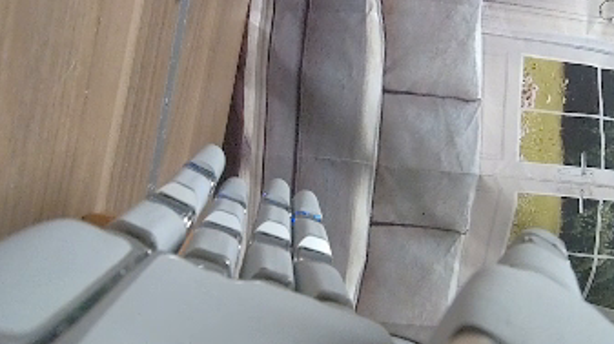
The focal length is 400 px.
Need to know the nearer one: the point at <93, 22> or the point at <554, 124>. Reply in plain English.
The point at <93, 22> is the nearer one.

I'd like the distance from the camera to the point at <361, 33>. Report lengths in millimetres. Reply in plain English.
Somewhere near 594 millimetres.

Can you tell how far the point at <485, 122> is from the camera? Report lengths in millimetres. Reply in plain English.
580 millimetres.

